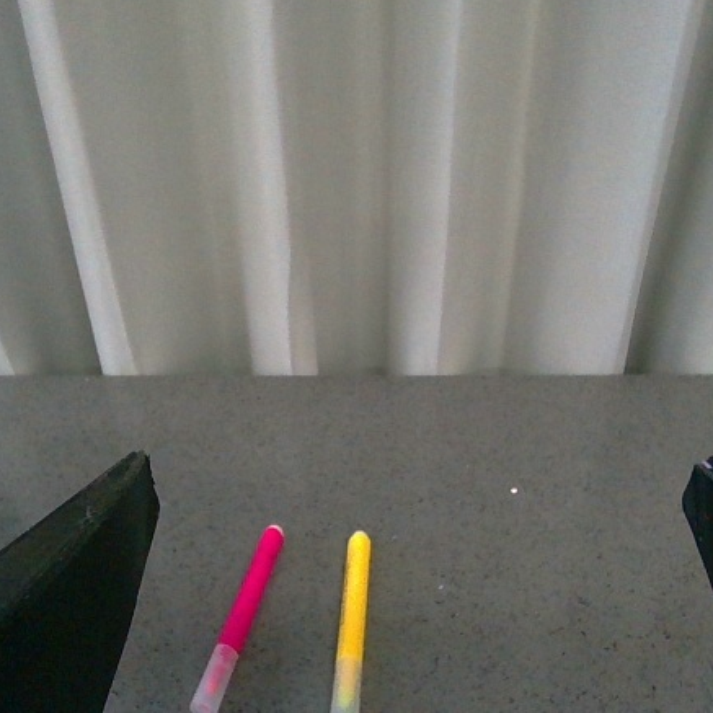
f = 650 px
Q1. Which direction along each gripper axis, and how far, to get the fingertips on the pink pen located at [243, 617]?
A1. 0.077m left, 0.280m down and 0.178m forward.

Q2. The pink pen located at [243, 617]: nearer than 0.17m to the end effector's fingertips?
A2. No.

